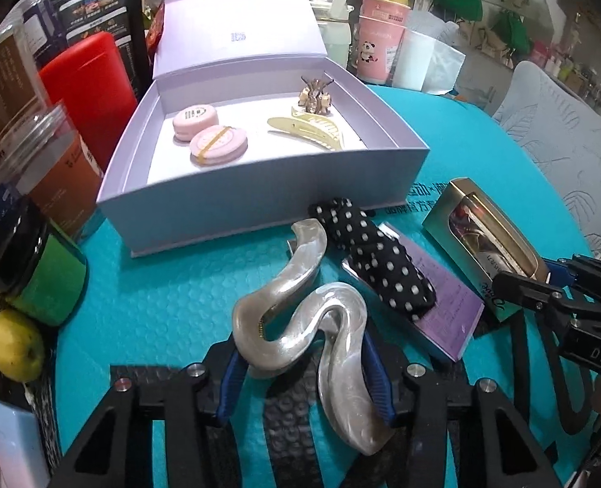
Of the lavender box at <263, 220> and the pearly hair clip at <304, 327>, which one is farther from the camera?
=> The lavender box, I'd say.
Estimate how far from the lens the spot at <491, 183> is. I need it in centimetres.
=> It's 23.4 centimetres away.
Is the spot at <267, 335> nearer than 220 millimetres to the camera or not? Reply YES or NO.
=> YES.
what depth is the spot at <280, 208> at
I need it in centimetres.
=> Approximately 16.5 centimetres.
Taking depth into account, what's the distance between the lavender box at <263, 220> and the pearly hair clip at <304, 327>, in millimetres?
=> It comes to 89 millimetres.
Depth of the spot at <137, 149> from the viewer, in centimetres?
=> About 17.8 centimetres.
